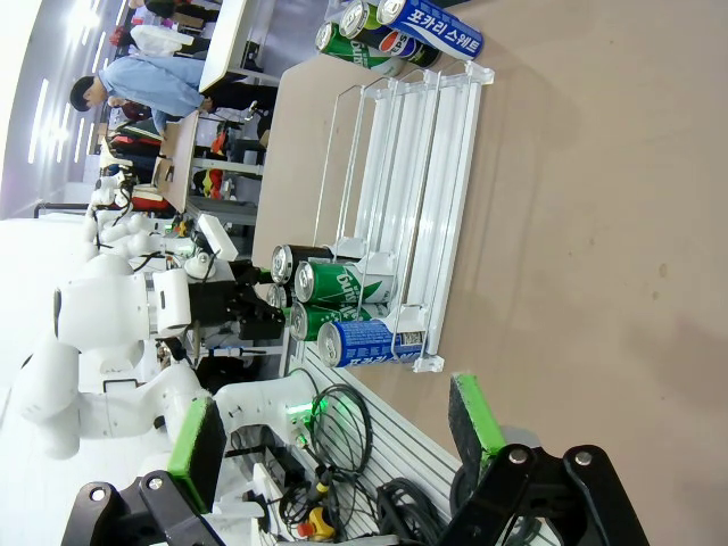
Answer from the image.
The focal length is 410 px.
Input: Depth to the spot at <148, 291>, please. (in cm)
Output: 45.9 cm from the camera.
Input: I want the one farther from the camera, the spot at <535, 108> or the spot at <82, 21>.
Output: That's the spot at <82, 21>.
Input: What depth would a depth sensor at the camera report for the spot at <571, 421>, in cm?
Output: Around 36.0 cm.
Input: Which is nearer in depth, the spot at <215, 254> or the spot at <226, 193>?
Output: Looks like the spot at <215, 254>.
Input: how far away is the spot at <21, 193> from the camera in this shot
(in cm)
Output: About 365.8 cm.
